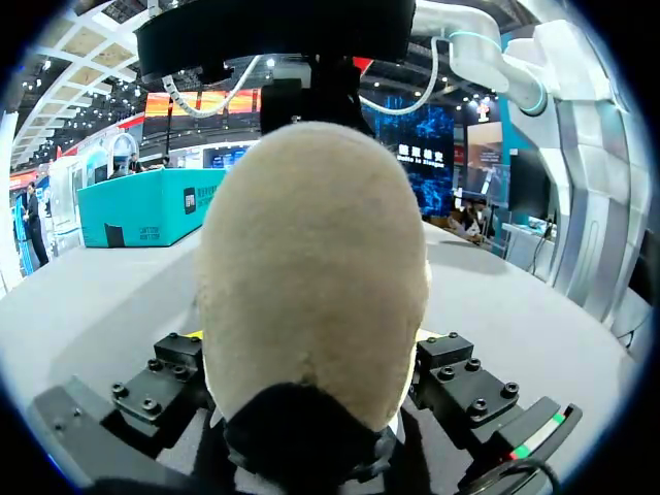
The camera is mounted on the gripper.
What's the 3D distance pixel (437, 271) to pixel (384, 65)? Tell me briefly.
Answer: The straight-line distance between pixel (437, 271) and pixel (384, 65) is 5.06 m.
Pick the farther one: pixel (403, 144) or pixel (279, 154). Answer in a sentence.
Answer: Of pixel (403, 144) and pixel (279, 154), the more distant from the viewpoint is pixel (403, 144).
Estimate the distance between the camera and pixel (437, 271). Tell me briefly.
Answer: Pixel (437, 271) is at a depth of 0.26 m.
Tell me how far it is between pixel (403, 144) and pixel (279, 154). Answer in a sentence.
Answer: The real-world distance between pixel (403, 144) and pixel (279, 154) is approximately 2.74 m.
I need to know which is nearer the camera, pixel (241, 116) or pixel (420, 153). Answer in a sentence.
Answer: Between pixel (241, 116) and pixel (420, 153), the one more in the foreground is pixel (420, 153).
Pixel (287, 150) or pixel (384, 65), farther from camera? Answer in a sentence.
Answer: In terms of distance to the camera, between pixel (287, 150) and pixel (384, 65) the larger belongs to pixel (384, 65).
